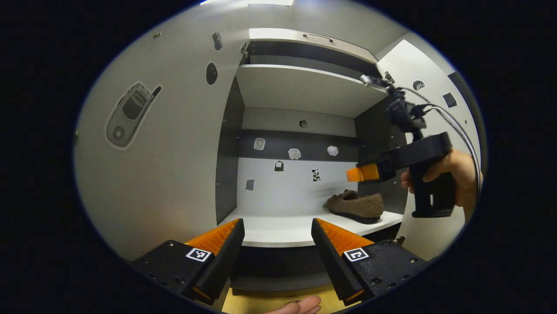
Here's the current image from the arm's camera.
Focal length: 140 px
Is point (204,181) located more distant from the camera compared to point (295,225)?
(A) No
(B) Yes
(A)

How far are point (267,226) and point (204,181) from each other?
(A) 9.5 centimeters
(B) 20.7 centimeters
(B)

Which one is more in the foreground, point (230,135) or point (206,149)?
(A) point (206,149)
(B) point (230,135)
(A)

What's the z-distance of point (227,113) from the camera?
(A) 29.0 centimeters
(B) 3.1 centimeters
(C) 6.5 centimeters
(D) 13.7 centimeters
(A)

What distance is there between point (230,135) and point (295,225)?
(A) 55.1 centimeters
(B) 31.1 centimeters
(B)

